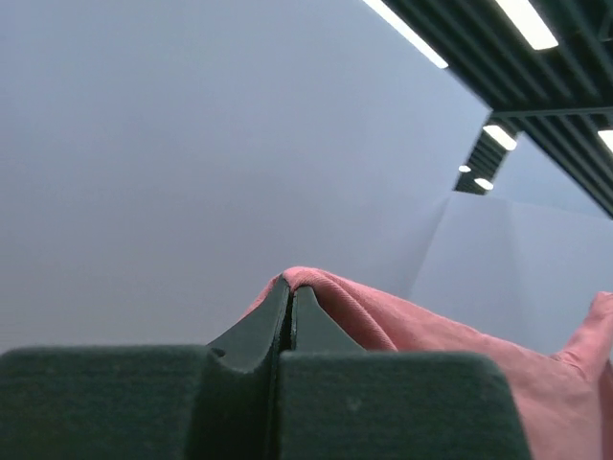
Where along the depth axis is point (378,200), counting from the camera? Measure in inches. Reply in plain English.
The range from the camera to point (378,200) is 42.1 in.
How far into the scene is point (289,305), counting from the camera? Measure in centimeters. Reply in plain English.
Point (289,305) appears at a camera distance of 11.2 cm.
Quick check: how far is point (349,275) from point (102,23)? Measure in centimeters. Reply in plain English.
The distance from point (349,275) to point (102,23) is 80.9 cm.
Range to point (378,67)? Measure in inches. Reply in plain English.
The camera sees point (378,67) at a depth of 38.1 in.
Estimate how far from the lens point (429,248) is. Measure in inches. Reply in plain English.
Looking through the camera, point (429,248) is about 48.8 in away.
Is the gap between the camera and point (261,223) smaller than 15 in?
Nope
